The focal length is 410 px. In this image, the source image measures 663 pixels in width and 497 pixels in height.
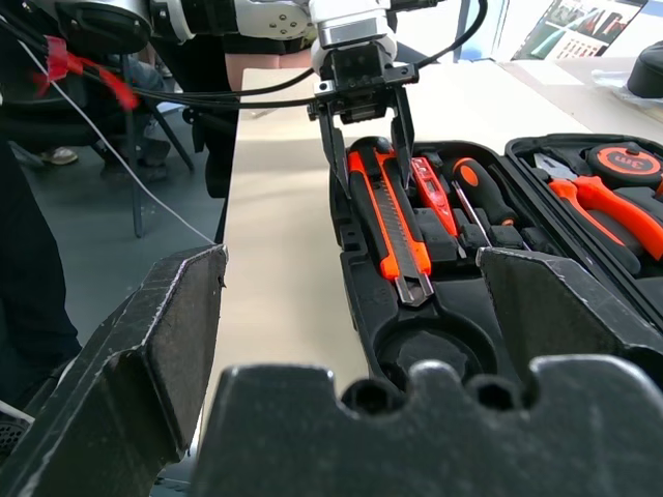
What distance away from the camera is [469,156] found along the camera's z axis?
1.152 ft

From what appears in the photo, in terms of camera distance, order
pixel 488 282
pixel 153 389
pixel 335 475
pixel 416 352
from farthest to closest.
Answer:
pixel 416 352 → pixel 488 282 → pixel 153 389 → pixel 335 475

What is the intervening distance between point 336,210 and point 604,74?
0.56m

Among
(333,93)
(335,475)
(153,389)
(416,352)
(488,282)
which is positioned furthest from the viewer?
(333,93)

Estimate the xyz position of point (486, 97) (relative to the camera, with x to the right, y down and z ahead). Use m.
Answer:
(0.205, -0.190, 0.527)

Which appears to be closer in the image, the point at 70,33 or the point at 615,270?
the point at 615,270

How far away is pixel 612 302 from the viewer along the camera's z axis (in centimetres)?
6.4

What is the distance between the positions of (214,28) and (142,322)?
0.34 meters

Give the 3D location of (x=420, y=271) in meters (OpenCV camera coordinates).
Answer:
(0.051, 0.015, 0.226)

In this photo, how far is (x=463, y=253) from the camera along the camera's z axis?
255 mm

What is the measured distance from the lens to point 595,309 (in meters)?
0.06

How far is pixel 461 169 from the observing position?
32.8 centimetres

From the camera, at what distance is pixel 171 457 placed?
69 millimetres

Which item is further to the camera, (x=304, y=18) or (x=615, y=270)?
(x=304, y=18)

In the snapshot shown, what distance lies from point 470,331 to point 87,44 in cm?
33.7

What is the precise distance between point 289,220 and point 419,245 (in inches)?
4.48

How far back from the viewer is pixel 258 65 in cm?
77.2

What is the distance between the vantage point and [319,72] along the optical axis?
0.954 ft

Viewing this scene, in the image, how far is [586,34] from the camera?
0.87 meters

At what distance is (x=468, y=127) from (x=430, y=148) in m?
0.13

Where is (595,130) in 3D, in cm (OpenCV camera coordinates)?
(29.6, -12.6, 45.0)

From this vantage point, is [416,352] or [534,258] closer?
[534,258]

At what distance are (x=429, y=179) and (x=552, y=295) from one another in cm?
25.2
